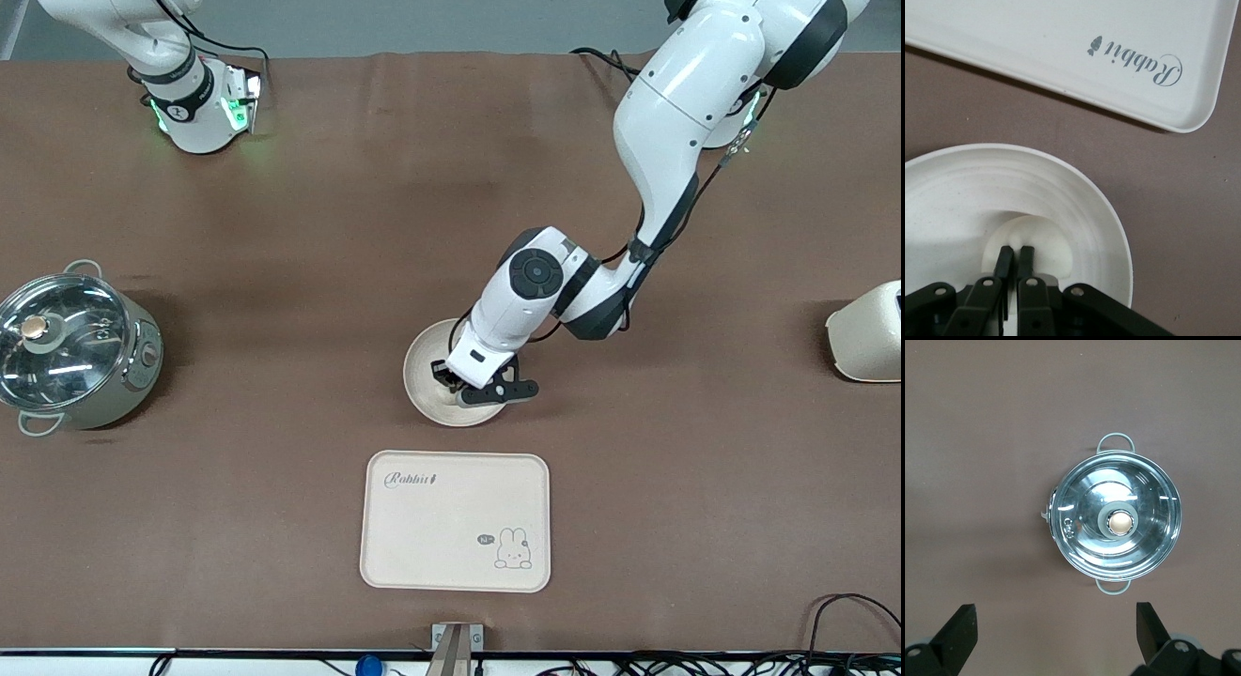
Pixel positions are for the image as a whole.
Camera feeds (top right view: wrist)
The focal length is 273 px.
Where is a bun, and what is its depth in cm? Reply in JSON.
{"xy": [1035, 241], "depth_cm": 16.2}
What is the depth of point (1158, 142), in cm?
21.7
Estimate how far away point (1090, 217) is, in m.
0.178
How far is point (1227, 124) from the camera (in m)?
0.238
